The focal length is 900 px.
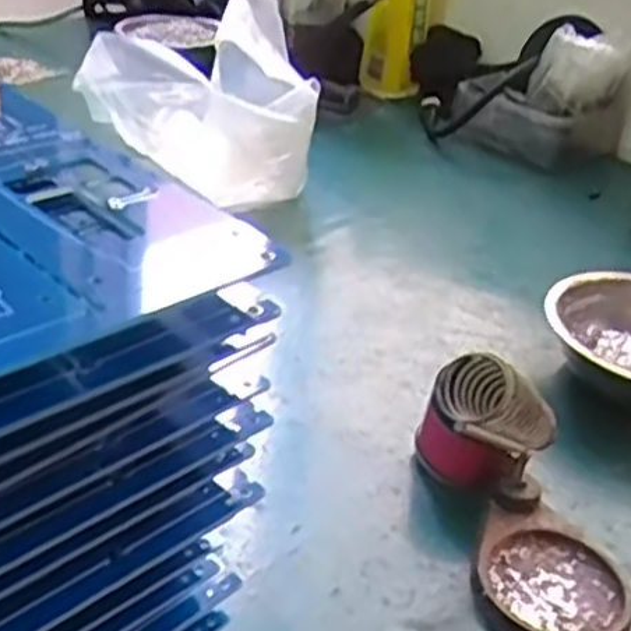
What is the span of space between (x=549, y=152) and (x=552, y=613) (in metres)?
0.486

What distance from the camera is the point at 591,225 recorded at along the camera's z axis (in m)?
0.718

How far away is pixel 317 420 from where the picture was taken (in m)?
0.491

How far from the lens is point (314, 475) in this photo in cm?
45.3

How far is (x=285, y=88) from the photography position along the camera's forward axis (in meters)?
0.680

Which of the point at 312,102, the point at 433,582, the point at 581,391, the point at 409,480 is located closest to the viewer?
the point at 433,582

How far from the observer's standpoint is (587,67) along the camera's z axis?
747 mm

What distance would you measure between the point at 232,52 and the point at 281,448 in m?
0.325

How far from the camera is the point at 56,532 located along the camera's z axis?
185 mm

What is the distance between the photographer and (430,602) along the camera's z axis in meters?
0.389

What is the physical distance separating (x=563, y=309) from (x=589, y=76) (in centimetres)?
29.4

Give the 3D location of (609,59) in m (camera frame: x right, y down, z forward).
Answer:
(0.239, -0.208, 0.732)

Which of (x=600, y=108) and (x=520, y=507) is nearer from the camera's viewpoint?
(x=520, y=507)

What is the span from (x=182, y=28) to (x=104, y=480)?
0.845 m

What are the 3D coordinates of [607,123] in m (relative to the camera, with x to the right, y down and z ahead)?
(0.261, -0.171, 0.803)

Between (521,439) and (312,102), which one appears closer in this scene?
(521,439)

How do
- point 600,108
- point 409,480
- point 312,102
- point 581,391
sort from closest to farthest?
point 409,480
point 581,391
point 312,102
point 600,108

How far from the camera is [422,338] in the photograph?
0.565 m

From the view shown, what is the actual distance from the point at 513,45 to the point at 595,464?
2.048 ft

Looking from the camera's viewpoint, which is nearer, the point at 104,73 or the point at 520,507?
the point at 520,507

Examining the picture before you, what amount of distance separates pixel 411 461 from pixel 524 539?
71 millimetres

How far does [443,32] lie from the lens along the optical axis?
901mm

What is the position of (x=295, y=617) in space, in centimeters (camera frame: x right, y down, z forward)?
(-0.8, 12.6, 37.4)
